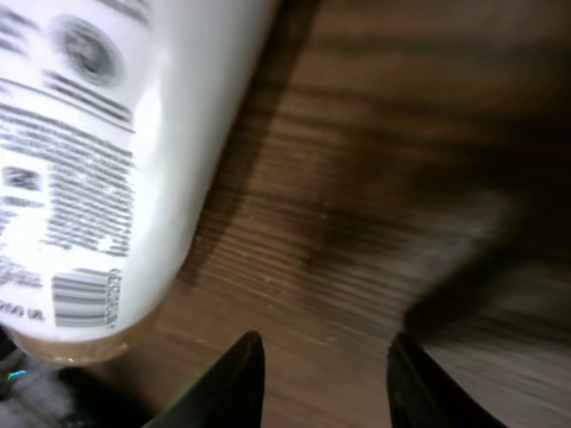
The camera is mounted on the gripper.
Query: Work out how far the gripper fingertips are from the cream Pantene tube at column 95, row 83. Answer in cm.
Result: ~7.4 cm.
